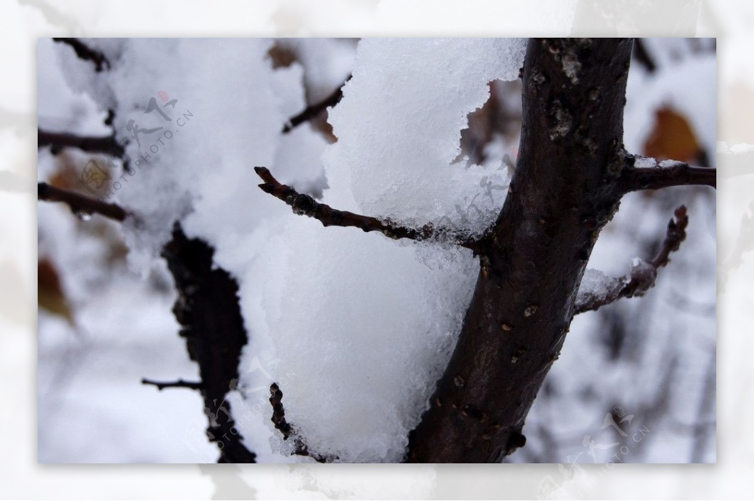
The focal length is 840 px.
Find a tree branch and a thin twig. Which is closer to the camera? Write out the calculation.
Tree branch: pixel (210, 335), depth: about 56.1 cm
Thin twig: pixel (344, 215), depth: about 40.3 cm
Depths: 40.3 < 56.1
Closer to the camera: thin twig
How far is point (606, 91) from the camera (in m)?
0.372
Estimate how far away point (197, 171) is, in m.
0.570
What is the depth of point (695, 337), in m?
0.602
